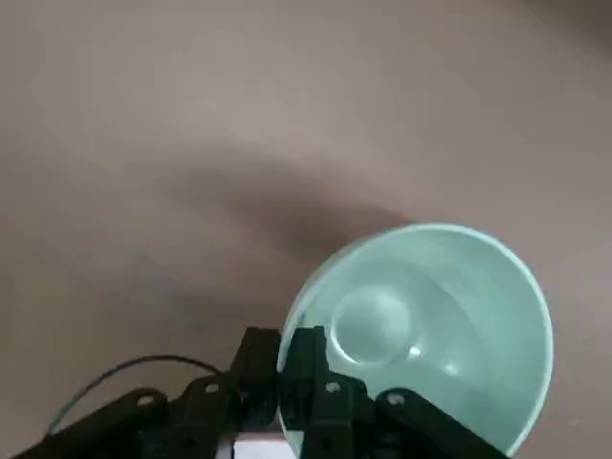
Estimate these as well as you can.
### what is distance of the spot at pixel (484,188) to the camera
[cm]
25.0 cm

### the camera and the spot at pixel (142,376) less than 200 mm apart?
nope

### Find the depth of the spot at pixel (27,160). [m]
0.235 m

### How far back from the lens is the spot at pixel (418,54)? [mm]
233 mm

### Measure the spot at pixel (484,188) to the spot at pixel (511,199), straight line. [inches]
0.8 in

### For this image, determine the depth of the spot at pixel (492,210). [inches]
10.0 in

